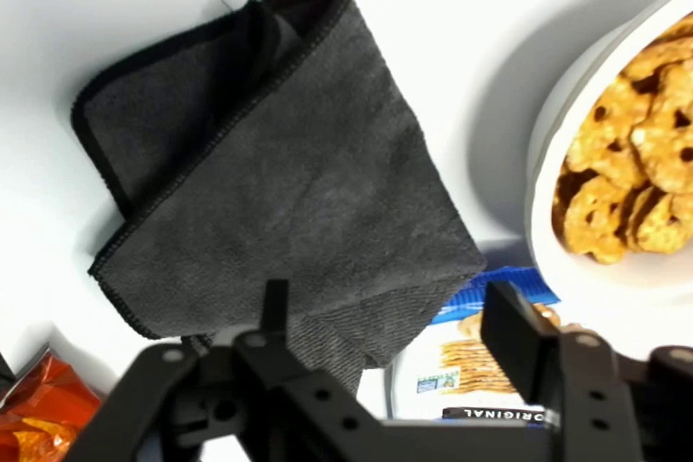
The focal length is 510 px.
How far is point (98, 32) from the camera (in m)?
0.21
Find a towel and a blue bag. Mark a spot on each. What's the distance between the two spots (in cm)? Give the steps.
Towel: at (287, 199), depth ≈ 22.9 cm
Blue bag: at (461, 355), depth ≈ 27.5 cm
Gap in the image plane ≈ 12.3 cm
Depth gap = 27.5 − 22.9 = 4.6 cm
Straight-line distance = √(gap in the image plane² + depth gap²) = √(12.3² + 4.6²) = 13.1 cm
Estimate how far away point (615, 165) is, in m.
0.22
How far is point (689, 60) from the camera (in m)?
0.20
